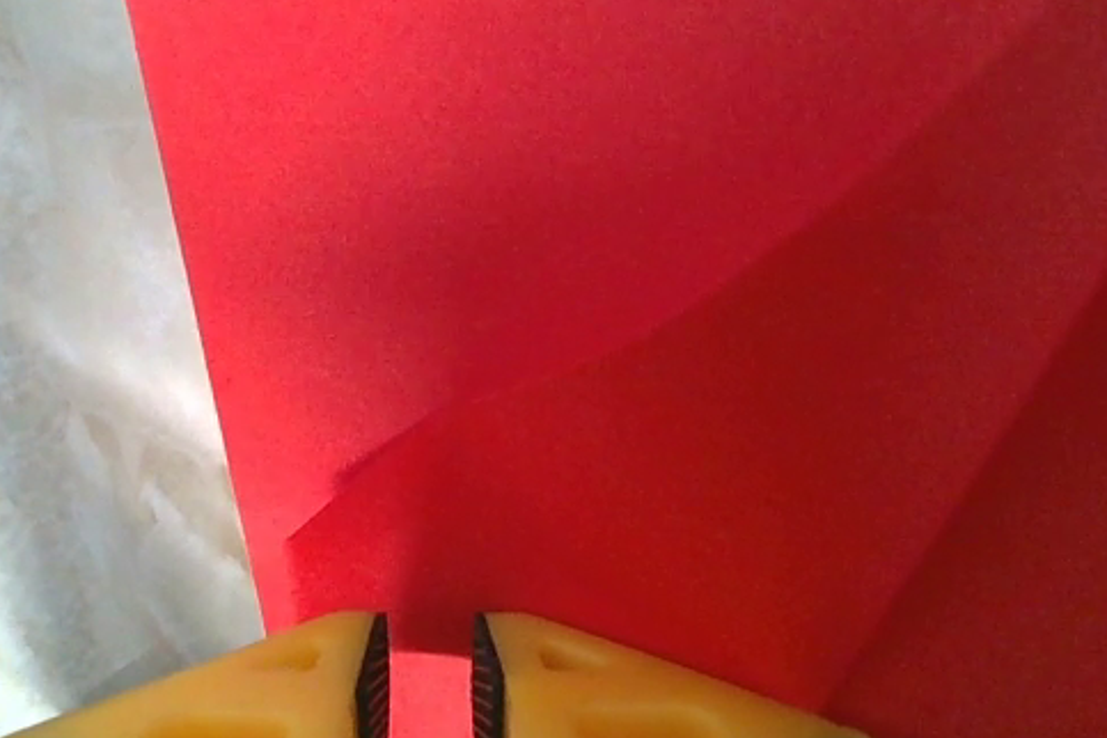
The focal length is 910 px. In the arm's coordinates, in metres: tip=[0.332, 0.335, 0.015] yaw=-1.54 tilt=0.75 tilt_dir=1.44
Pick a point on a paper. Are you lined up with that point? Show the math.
Paper: at (613, 283)
Where the gripper would land if it went straight down: (448, 645)
Offset right in the picture ≈ 0.015 m
Offset up in the picture ≈ 0.043 m
Picture right, in the arm's axes = (cos(yaw), sin(yaw)) = (cos(-1.54), sin(-1.54)) = (0.031, -1.000)
Picture up, in the arm's axes = (-sin(yaw), cos(yaw)) = (1.000, 0.031)
Move = offset right × picture right + offset up × picture up = 0.015 × (0.031, -1.000) + 0.043 × (1.000, 0.031) = (0.043, -0.014) m
New position = tip + move = (0.332, 0.335) + (0.043, -0.014) = (0.375, 0.321) m
Distance to move = √(0.043² + (-0.014)²) = 0.045 m
Lined up (within 0.02 m)? 0.045 ≥ 0.02, so no
